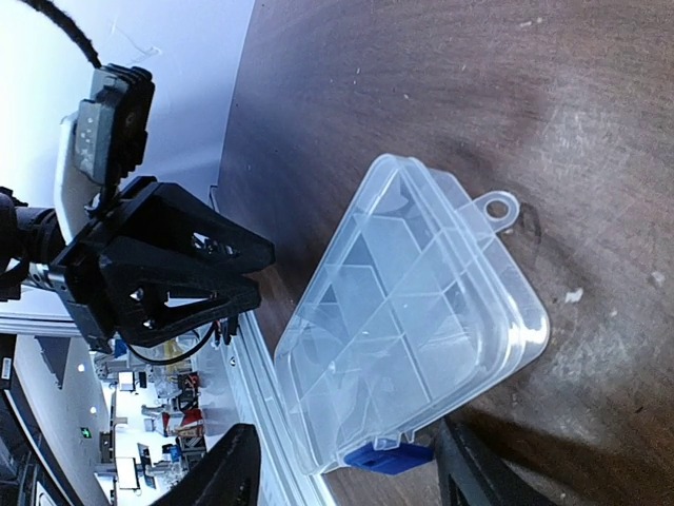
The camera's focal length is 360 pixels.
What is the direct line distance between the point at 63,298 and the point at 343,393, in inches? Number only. 6
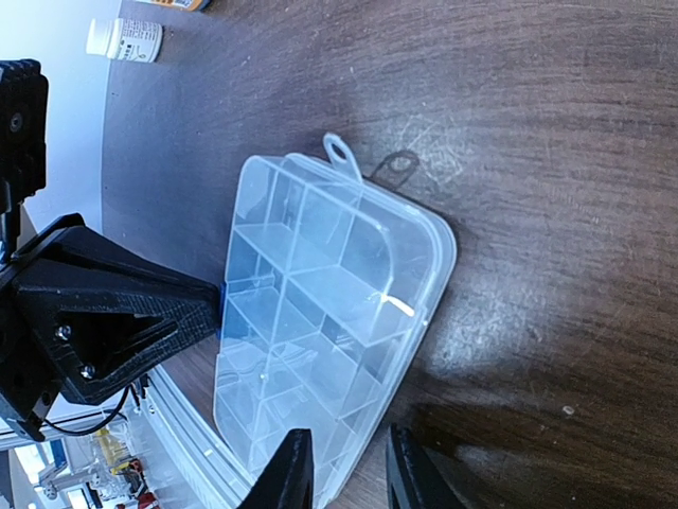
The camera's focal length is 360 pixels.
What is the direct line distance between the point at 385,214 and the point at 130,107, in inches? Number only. 13
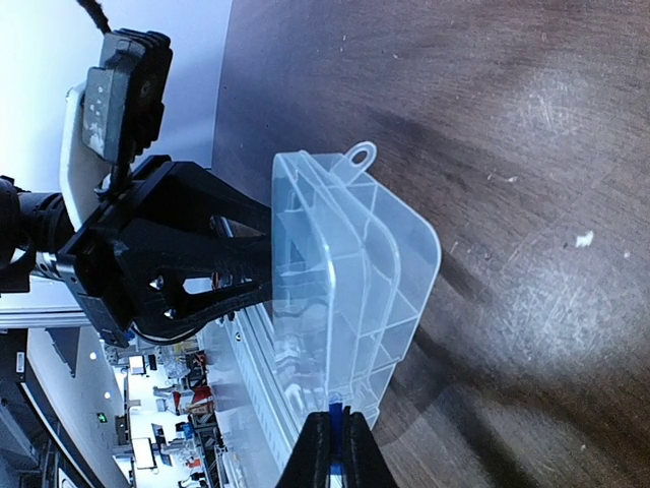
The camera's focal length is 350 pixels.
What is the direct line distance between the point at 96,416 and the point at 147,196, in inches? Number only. 218
